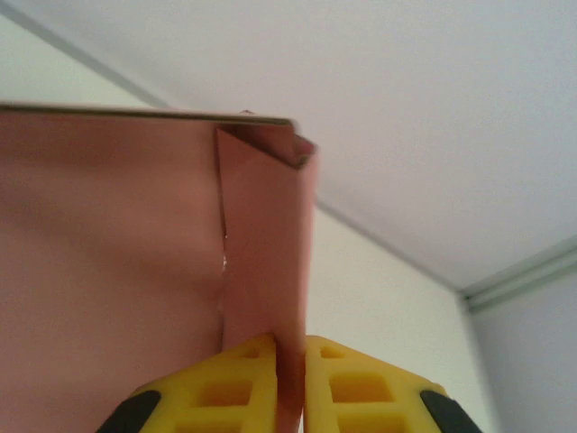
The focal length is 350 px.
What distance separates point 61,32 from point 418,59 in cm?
37.2

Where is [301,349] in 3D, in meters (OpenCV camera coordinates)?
(0.003, 0.032, 0.084)

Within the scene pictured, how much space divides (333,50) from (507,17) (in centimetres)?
16.2

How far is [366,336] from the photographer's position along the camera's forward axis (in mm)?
382

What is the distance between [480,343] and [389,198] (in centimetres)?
29.7

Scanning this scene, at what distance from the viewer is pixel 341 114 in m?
0.413

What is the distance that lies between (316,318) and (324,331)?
1.4 centimetres

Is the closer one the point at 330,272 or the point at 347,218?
the point at 330,272

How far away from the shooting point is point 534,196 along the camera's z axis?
462 millimetres

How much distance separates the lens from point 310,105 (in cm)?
41.0

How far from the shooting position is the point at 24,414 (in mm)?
132

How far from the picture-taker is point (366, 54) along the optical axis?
0.361 m

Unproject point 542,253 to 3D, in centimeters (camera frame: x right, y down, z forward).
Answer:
(38.5, 5.6, 53.3)

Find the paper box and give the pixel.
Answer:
[265,243]

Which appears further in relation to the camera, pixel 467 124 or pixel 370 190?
pixel 370 190

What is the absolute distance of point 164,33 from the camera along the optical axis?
37.0 centimetres

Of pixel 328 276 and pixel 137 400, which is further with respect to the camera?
pixel 328 276

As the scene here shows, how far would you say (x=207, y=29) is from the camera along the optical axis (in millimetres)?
362
